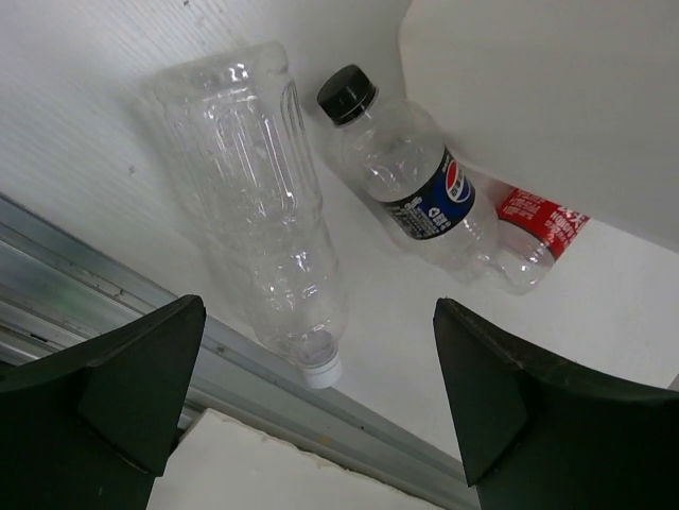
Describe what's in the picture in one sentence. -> Clear plastic bottles lie on a white surface beside a metal frame, with two dark gripper fingers at the bottom and a white panel partly covering the bottles on the right.
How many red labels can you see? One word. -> One
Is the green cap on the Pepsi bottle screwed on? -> The Pepsi bottle's cap is black, not green, and it is on the bottle.
Pick the farther one: the metal rail seen at (97, 288) or the spot seen at (552, 96). -> It would be the metal rail.
